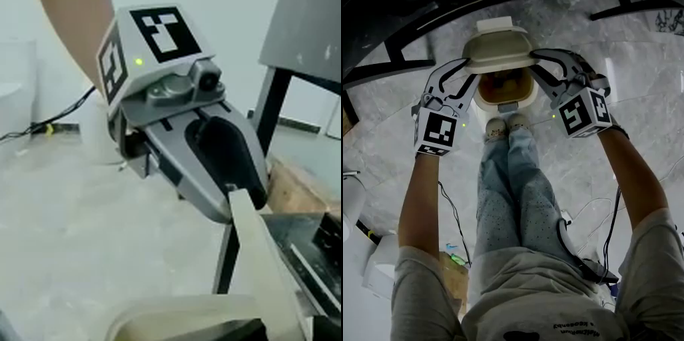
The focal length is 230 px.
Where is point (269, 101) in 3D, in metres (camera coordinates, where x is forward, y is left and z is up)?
(0.418, -0.179, 0.140)

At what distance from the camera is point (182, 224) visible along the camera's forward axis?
1068 mm

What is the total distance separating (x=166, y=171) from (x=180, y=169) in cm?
1.8

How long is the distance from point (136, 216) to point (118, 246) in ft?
0.647

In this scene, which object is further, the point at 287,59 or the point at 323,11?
the point at 287,59

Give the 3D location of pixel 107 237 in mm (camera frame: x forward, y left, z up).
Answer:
(1002, 268, -264)

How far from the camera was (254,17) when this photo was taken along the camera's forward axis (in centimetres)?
183.0

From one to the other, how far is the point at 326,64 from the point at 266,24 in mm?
2093

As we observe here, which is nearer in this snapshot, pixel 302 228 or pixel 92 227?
pixel 302 228

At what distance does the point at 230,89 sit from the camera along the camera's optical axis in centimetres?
207.4

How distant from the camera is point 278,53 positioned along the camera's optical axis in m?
0.353

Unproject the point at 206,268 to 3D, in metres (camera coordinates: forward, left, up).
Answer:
(0.841, -0.114, -0.367)

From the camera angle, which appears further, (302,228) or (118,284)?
(118,284)

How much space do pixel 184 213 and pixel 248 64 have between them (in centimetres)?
157.6

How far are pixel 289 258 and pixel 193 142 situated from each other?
1.231 feet

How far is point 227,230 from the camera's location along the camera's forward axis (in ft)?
1.838

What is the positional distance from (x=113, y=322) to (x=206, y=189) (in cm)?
22.6

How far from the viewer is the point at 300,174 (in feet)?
3.295

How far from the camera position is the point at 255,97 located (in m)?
2.097

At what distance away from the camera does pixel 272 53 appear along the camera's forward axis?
1.227 feet

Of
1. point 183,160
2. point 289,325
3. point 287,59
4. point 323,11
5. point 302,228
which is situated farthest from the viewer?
point 302,228

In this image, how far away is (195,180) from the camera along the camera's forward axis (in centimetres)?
17.4

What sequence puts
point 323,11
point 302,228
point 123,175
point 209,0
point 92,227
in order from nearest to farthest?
point 323,11 → point 302,228 → point 92,227 → point 123,175 → point 209,0
